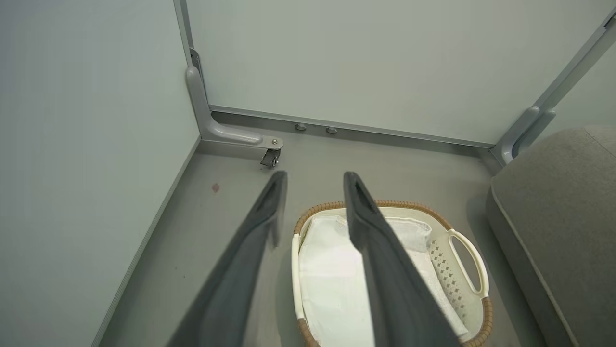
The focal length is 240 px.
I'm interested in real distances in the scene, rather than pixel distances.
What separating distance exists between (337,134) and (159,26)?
56.7 centimetres

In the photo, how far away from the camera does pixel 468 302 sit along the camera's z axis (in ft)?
1.197

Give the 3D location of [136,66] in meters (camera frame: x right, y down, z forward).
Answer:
(-0.244, -0.141, 0.325)

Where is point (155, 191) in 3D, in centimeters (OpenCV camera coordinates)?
(-27.4, 4.6, 41.4)

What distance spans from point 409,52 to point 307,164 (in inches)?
15.13

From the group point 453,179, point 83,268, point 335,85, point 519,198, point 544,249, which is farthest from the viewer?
point 453,179

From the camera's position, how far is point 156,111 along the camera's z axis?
38.8cm

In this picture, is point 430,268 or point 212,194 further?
point 212,194

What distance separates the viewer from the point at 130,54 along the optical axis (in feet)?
1.008

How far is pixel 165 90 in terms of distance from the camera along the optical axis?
0.406 m

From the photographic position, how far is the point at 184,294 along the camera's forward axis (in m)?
0.420

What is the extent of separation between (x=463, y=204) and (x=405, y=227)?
0.319 m

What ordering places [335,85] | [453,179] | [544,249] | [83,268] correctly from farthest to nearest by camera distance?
[453,179], [335,85], [544,249], [83,268]

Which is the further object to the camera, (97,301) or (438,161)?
(438,161)

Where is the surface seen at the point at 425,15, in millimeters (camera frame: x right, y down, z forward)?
(254, -328, 503)

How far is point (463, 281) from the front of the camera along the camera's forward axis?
385mm

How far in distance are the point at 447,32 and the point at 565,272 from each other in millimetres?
527

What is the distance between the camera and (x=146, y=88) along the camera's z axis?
13.91 inches

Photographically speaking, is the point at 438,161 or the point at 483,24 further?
the point at 438,161

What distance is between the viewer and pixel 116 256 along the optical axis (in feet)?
1.077

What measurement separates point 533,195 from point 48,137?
74.6 cm

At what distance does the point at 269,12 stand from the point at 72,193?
479 millimetres

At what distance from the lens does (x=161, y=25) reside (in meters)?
0.367
